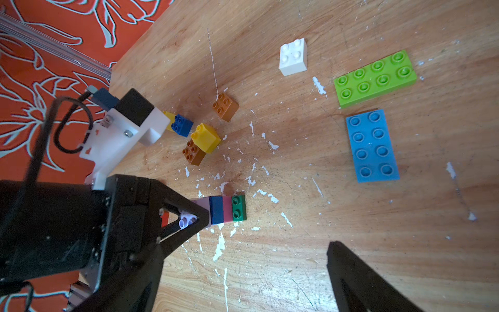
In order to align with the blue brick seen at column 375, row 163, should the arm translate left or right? right
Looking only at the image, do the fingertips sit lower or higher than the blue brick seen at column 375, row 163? lower
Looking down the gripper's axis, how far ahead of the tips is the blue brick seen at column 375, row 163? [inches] about 3 in
